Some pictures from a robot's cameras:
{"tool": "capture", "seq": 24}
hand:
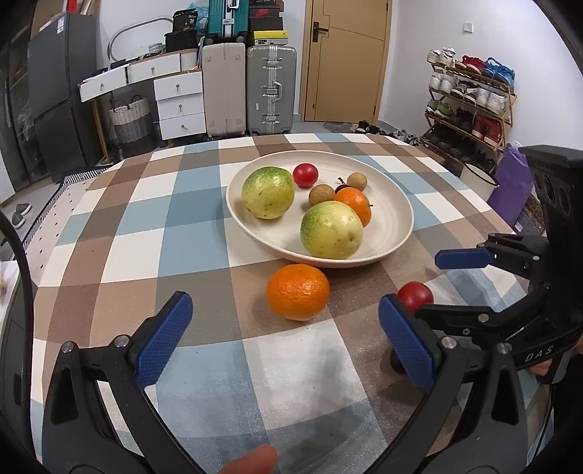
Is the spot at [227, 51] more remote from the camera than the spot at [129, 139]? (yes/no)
no
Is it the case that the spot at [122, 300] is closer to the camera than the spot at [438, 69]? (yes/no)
yes
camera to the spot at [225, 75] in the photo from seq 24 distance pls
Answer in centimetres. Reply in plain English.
I'd say 120.4 cm.
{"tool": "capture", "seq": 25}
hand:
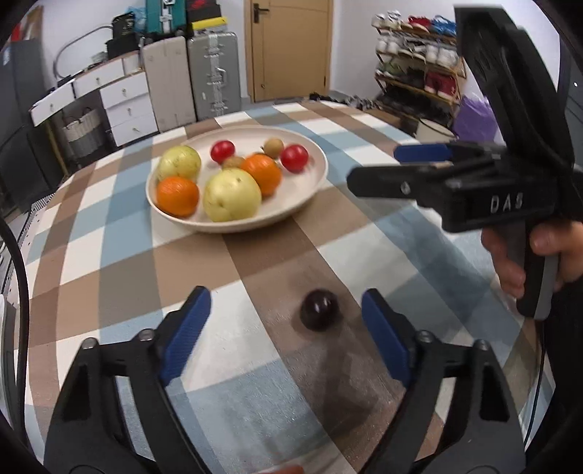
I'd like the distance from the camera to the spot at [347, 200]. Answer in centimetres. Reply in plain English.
Close to 22.3 cm.
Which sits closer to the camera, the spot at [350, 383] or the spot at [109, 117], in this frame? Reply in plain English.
The spot at [350, 383] is nearer the lens.
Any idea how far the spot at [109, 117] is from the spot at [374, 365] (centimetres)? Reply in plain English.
That's roughly 178.0 cm.
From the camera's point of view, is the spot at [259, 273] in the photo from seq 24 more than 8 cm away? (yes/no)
yes
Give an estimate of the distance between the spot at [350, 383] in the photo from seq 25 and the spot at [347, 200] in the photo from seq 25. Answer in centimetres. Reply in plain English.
I'd say 17.0 cm.
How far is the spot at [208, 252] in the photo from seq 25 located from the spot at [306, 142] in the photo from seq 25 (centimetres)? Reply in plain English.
17.5 cm or so.
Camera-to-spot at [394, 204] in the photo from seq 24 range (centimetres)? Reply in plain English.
23.7 cm from the camera.
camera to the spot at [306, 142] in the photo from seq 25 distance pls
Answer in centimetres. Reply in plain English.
Depth: 26.1 cm.
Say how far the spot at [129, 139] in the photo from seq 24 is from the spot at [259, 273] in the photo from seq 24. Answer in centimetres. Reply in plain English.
It's about 171.0 cm.
